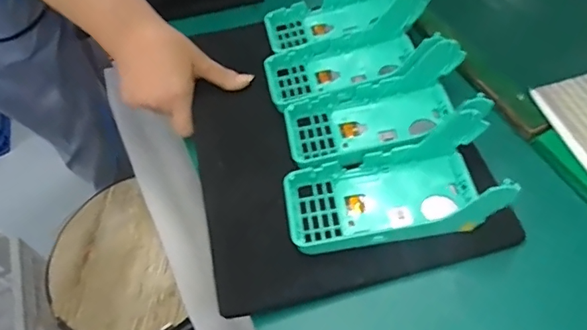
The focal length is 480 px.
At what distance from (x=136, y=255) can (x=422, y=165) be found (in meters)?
0.491

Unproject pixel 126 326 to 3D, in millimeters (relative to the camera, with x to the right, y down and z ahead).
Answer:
(-230, 222, 666)

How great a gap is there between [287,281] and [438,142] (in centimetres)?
17.3

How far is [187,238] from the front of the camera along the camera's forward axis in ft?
2.286

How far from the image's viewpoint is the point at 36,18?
2.472 ft

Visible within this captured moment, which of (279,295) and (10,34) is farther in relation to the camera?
(10,34)

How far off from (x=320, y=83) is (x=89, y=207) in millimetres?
495

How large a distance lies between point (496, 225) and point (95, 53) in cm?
73.8

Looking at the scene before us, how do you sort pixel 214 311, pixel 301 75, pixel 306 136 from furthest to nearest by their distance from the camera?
pixel 214 311 > pixel 301 75 > pixel 306 136

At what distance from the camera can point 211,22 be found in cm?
61.7

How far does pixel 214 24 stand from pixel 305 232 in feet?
1.117

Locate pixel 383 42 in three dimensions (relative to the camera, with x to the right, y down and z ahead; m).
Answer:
(0.097, -0.132, 0.521)

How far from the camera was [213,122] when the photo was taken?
47.0 cm

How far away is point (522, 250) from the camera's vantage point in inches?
15.10

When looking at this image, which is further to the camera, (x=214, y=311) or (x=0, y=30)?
(x=0, y=30)

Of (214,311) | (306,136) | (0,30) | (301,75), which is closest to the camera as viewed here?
(306,136)

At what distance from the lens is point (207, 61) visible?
0.489m

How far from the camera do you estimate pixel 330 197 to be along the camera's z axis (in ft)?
1.386

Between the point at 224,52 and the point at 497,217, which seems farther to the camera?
the point at 224,52

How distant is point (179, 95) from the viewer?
1.567ft

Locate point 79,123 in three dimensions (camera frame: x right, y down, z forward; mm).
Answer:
(-407, -79, 920)

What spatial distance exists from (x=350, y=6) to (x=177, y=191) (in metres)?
0.361

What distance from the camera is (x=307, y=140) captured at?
46.2cm
